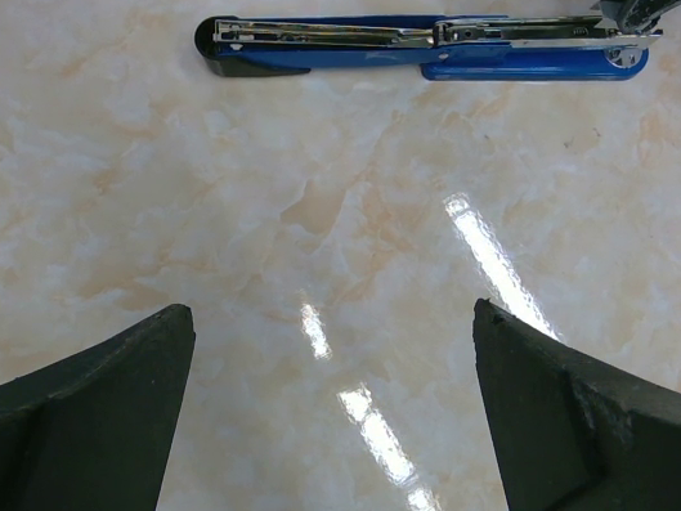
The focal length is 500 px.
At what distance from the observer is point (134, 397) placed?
10.6 centimetres

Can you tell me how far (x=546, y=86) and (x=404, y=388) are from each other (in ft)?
0.705

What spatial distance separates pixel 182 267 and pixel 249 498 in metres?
0.136

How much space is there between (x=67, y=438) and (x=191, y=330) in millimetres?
68

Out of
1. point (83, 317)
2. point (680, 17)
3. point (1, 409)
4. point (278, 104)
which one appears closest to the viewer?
point (1, 409)

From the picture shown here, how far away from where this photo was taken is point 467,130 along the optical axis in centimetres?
32.0

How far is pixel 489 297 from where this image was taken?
0.309 meters

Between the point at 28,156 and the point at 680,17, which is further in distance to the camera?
the point at 680,17

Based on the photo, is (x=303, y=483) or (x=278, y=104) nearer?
(x=303, y=483)

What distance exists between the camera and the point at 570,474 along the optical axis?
0.087 m

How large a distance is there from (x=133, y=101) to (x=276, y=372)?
0.183m

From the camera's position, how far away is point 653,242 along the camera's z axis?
1.071ft

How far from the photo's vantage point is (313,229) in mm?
301

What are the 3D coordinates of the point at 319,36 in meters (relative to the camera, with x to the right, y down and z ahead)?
(-0.012, -0.128, 0.291)

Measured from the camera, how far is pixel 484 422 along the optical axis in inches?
11.80

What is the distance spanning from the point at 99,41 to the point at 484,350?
291mm

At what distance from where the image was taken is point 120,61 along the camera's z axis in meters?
0.299

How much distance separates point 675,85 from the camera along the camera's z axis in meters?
0.342

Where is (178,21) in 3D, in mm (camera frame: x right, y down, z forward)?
(-101, -145, 306)

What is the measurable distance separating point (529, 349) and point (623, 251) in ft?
0.855

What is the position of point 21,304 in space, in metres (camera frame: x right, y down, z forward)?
(-0.180, 0.027, 0.276)

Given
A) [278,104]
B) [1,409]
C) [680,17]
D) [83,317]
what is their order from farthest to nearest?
[680,17], [278,104], [83,317], [1,409]

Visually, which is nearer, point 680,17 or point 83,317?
point 83,317
